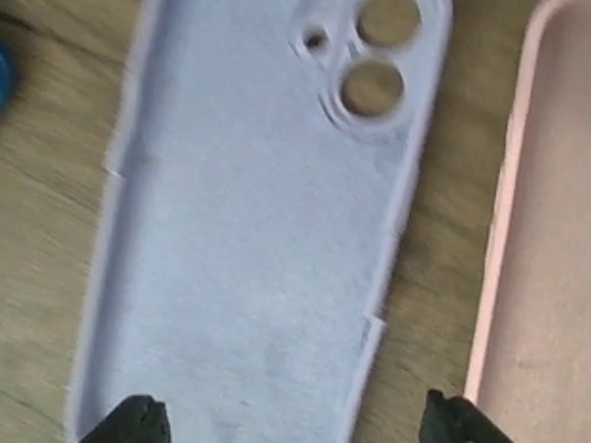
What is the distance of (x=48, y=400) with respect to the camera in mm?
220

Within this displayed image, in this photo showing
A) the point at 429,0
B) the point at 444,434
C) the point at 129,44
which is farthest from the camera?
the point at 129,44

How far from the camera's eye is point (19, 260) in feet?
0.709

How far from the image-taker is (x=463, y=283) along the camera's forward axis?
0.189 m

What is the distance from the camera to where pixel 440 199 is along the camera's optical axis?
0.615 feet

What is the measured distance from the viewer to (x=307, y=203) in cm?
19.2

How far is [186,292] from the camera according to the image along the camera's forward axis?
20.4 cm

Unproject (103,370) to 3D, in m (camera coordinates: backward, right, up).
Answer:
(-0.214, -0.055, -0.042)

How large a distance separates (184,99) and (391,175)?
0.058m

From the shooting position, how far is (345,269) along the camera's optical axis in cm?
19.2

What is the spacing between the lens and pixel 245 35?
19.0cm

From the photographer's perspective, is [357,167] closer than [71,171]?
Yes

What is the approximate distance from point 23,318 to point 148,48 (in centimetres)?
8.8

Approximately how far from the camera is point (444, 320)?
0.627 feet

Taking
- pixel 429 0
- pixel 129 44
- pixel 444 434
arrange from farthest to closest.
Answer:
pixel 129 44 > pixel 429 0 > pixel 444 434

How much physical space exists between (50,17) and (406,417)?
147 mm

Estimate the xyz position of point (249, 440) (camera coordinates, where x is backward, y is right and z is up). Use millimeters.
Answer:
(-204, -13, -59)

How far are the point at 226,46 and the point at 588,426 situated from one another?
13.2 cm

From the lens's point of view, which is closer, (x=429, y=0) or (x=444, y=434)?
(x=444, y=434)

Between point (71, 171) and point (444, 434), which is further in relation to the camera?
point (71, 171)

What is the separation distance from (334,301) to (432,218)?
1.31 inches

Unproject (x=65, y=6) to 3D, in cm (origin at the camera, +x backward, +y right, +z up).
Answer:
(-20.3, -6.5, 6.1)

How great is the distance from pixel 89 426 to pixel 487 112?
0.140 m
